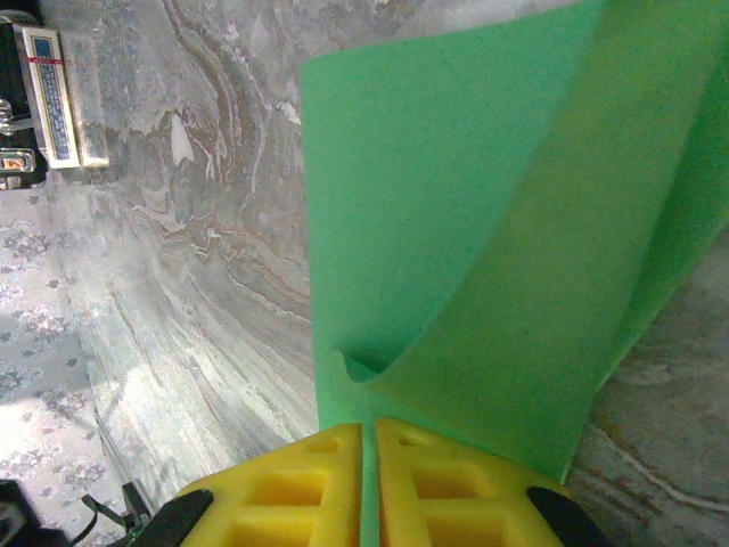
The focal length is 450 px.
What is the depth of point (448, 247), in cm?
7.2
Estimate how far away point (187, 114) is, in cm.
14.9
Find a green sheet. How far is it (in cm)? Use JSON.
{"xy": [517, 181], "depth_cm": 6.0}
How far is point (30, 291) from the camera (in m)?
0.590
